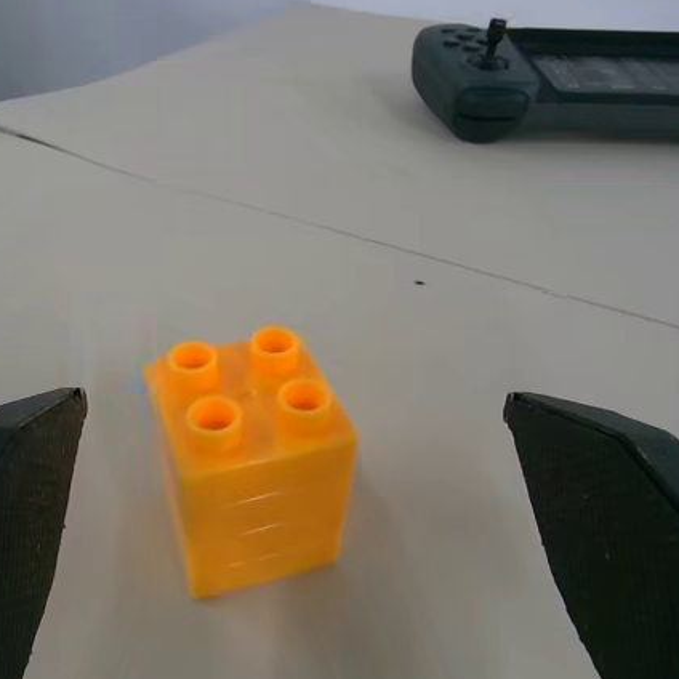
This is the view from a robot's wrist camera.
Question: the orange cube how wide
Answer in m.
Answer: I'd say 0.032 m.

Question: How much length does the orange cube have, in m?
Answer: I'd put the orange cube at 0.050 m.

